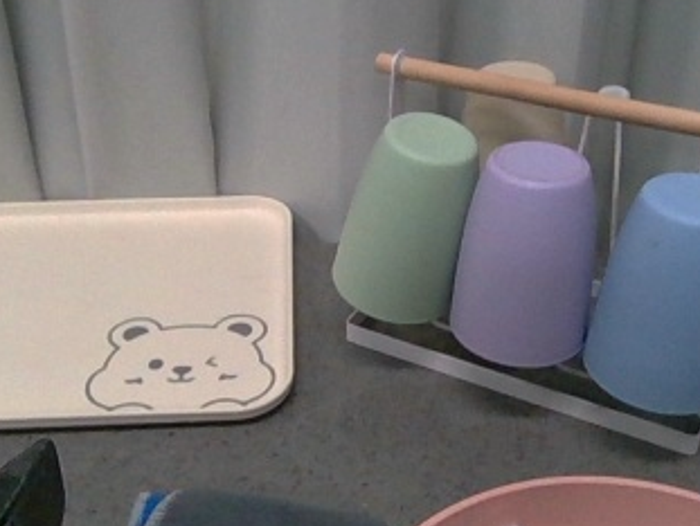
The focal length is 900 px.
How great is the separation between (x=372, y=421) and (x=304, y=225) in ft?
0.807

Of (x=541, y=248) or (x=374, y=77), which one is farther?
(x=374, y=77)

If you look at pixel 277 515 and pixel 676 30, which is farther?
pixel 676 30

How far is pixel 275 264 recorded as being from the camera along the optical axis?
0.684m

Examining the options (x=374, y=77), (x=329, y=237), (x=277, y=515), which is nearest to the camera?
(x=277, y=515)

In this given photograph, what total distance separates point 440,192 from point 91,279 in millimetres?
301

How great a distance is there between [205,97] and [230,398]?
0.266 m

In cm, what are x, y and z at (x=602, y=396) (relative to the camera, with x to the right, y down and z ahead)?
(14.9, 7.9, 53.1)

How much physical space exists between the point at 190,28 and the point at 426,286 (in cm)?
28.4

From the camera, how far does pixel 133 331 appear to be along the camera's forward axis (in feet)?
1.995

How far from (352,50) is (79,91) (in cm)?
21.1

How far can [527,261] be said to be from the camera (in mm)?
469

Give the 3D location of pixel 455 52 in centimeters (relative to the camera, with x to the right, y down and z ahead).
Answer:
(7.9, -15.9, 67.7)

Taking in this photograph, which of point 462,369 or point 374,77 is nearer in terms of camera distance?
point 462,369

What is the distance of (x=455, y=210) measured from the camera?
0.497 m

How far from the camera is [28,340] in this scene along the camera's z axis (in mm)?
598

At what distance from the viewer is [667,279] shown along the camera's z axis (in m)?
0.434

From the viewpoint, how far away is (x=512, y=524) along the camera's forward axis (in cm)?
36.2

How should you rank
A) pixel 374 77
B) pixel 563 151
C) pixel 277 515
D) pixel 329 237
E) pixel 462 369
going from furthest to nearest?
pixel 329 237
pixel 374 77
pixel 462 369
pixel 563 151
pixel 277 515

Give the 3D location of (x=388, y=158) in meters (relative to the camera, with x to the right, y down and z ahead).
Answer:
(0.021, -0.058, 0.496)

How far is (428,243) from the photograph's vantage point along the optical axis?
0.506 metres

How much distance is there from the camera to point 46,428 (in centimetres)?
53.0

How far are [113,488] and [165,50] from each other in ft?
1.095
